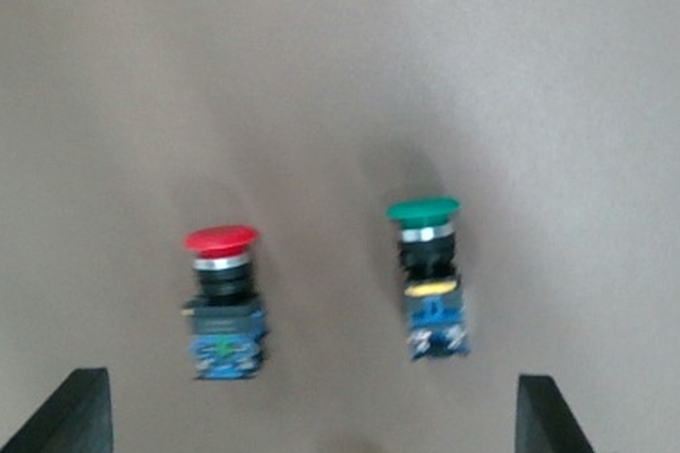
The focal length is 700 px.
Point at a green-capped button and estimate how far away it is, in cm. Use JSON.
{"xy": [419, 212], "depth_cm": 34.6}
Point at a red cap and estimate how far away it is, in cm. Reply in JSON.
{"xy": [221, 242], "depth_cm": 36.3}
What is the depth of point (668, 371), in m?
0.362
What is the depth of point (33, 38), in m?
0.407
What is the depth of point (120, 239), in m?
0.401
